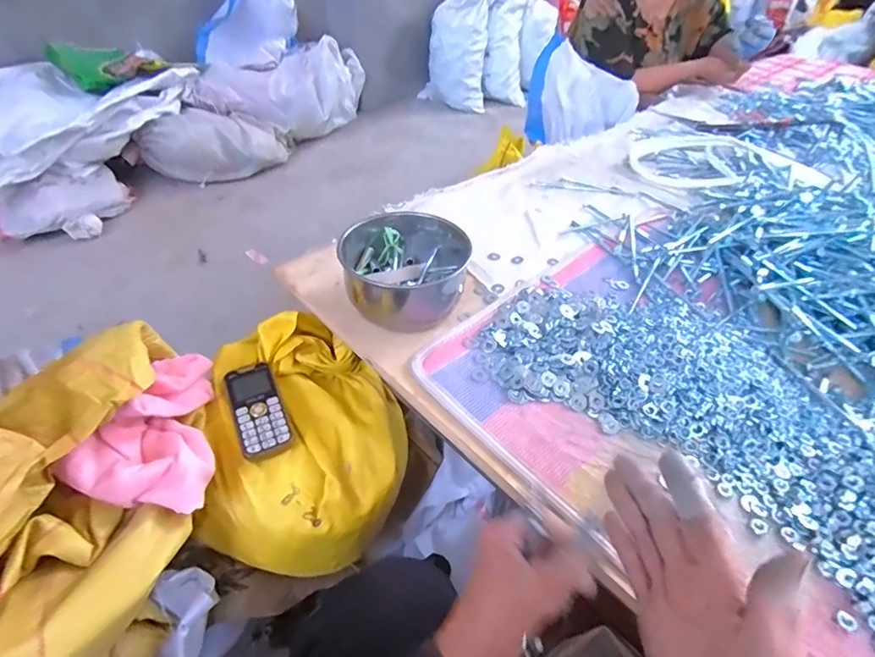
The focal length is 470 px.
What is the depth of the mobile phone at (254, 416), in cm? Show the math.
Edges: (244, 368), (270, 455)
Physical size across the view ~ 10.7 cm
Apparent size = sqrt((270 - 244)**2 + (455 - 368)**2) = 91 px
Distance from the camera = focal length * physical size / apparent size = 470 * 10.7 / 91 = 55.3 cm
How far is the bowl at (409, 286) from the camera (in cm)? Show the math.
Edges: (336, 254), (471, 254)
Physical size across the view ~ 17.7 cm
Apparent size = 471 - 336 = 135 px
Distance from the camera = focal length * physical size / apparent size = 470 * 17.7 / 135 = 61.6 cm
